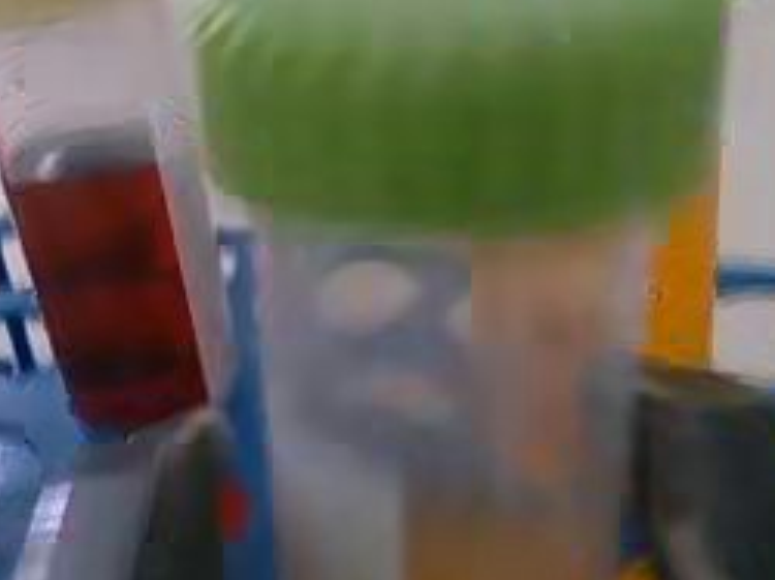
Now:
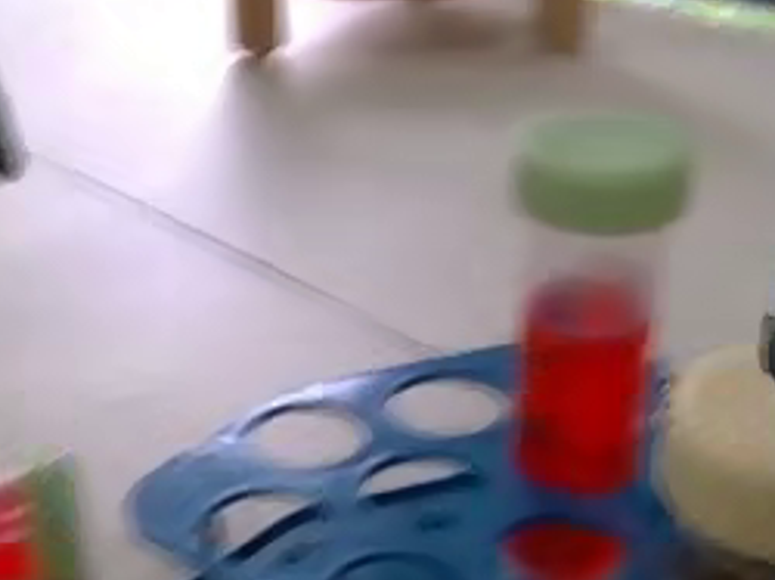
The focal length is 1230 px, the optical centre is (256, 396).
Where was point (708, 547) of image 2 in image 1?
moved
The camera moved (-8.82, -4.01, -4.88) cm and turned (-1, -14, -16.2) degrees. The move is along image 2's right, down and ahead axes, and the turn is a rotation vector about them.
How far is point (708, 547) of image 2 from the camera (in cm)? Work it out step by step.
Same point in image 1: it moved, so can't triangulate
Estimated depth ≈ 17.6 cm
